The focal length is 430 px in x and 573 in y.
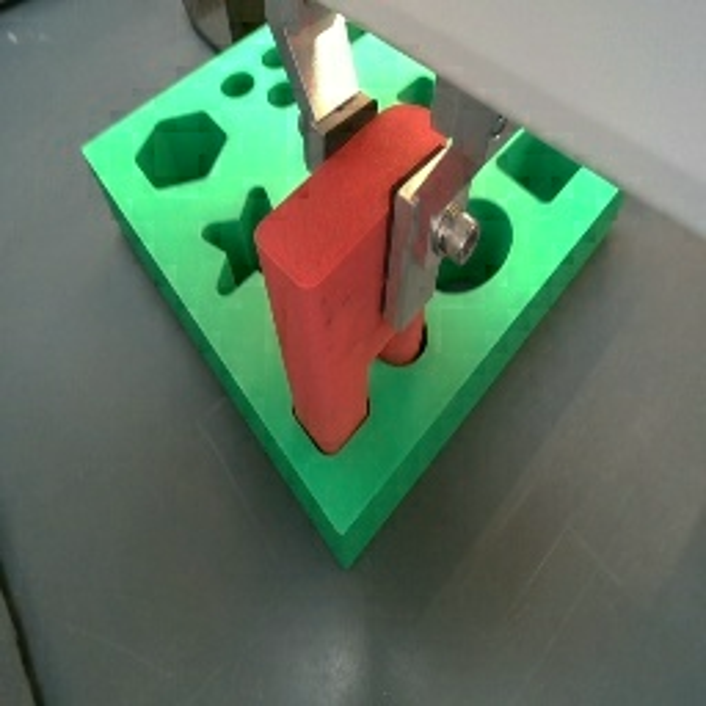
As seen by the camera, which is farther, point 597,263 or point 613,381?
point 597,263

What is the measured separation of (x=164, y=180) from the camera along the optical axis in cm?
27.8

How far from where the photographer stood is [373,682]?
0.182 metres

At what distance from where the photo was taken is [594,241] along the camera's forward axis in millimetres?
242

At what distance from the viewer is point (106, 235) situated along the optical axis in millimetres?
291

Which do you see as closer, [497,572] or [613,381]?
[497,572]

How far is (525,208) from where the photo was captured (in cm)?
22.3

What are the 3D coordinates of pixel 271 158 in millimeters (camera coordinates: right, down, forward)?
(-41, -84, 244)

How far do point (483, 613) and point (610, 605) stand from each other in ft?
0.186

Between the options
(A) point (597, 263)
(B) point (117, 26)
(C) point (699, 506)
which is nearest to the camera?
(C) point (699, 506)

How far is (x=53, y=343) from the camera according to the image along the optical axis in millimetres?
257

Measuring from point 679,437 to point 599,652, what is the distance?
98 millimetres

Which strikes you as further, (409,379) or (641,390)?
(641,390)

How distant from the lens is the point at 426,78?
274 mm

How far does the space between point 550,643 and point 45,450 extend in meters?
0.259

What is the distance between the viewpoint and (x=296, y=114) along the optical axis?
0.260m

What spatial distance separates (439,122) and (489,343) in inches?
4.05

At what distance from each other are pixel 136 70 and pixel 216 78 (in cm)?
14.2

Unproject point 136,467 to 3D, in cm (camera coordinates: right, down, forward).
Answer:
(-10.8, 4.4, 22.4)

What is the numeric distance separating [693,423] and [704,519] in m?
0.039

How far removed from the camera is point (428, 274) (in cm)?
13.8

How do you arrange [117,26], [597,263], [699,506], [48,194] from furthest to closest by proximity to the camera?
[117,26] → [48,194] → [597,263] → [699,506]

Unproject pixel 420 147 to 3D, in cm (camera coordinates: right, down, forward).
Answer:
(2.3, -4.7, 13.0)
